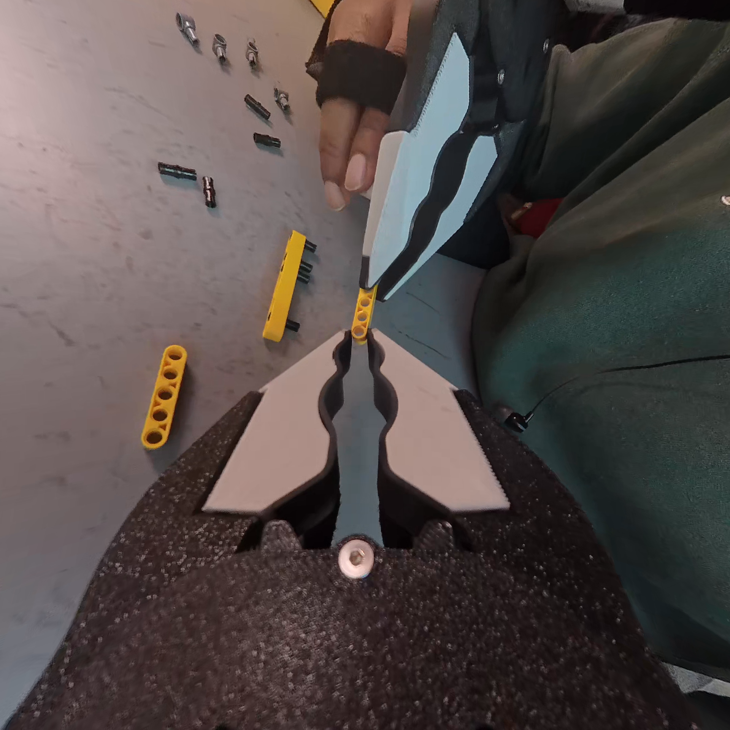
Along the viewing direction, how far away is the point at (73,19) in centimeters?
about 14.8 cm
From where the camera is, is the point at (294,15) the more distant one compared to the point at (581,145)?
no
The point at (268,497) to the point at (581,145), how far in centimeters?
about 42.5 cm
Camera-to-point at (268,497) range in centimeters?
about 6.6 cm
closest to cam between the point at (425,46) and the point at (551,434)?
the point at (425,46)
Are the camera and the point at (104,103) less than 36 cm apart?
yes
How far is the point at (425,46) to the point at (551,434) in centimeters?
about 21.2 cm
